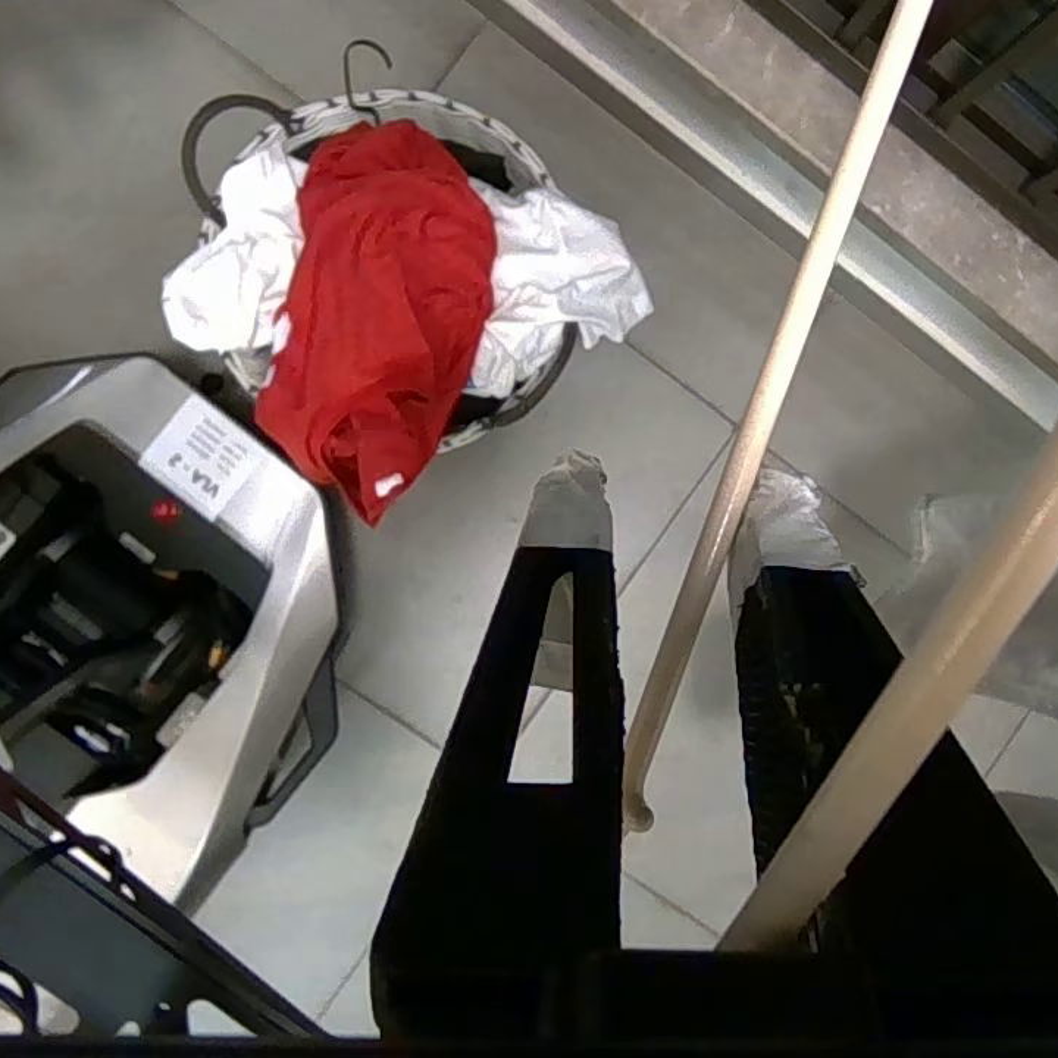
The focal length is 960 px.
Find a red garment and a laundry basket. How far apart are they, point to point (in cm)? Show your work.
Red garment: at (391, 281), depth ≈ 94.3 cm
Laundry basket: at (476, 137), depth ≈ 101.4 cm
Offset in the image plane ≈ 18.7 cm
Depth offset = 101.4 - 94.3 = 7.1 cm
Straight-line distance = √(offset in the image plane² + depth offset²) = √(18.7² + 7.1²) = 20.0 cm
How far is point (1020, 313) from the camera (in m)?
1.146
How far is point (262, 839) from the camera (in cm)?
138.1
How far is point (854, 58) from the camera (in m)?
1.045
